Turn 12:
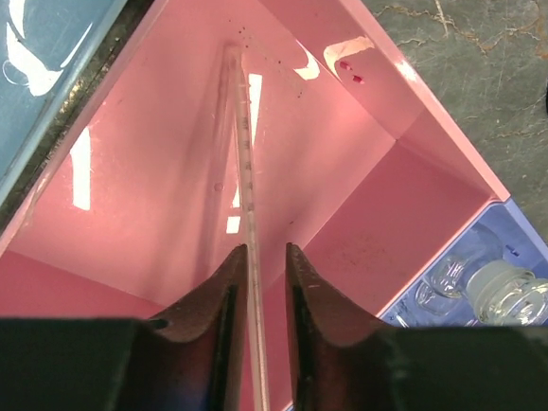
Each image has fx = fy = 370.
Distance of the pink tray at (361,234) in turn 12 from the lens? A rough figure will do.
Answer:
8 inches
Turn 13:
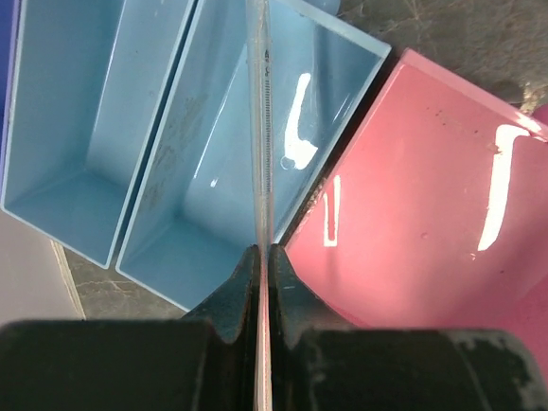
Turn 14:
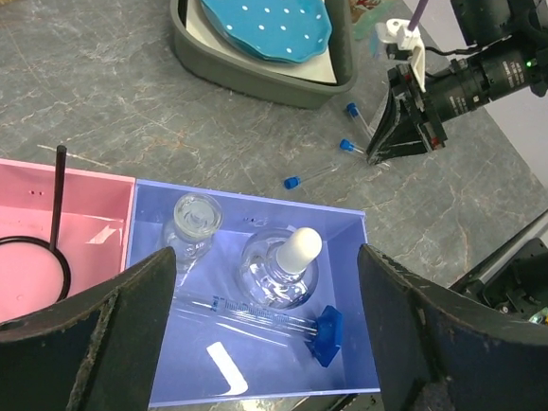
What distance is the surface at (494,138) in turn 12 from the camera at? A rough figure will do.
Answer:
10 inches
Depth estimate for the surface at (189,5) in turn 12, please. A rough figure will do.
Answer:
6 inches
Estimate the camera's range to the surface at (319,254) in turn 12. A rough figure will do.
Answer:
9 inches
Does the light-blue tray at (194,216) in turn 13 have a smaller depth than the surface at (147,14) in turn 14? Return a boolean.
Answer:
True
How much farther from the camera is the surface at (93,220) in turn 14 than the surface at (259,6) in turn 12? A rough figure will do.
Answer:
7 inches
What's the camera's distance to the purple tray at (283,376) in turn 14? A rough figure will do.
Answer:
14 inches
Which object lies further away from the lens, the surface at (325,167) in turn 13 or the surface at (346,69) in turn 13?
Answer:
The surface at (346,69) in turn 13
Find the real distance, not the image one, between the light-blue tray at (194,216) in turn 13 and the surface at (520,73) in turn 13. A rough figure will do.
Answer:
8 inches
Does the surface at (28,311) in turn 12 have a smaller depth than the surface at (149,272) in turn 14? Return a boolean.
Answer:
False
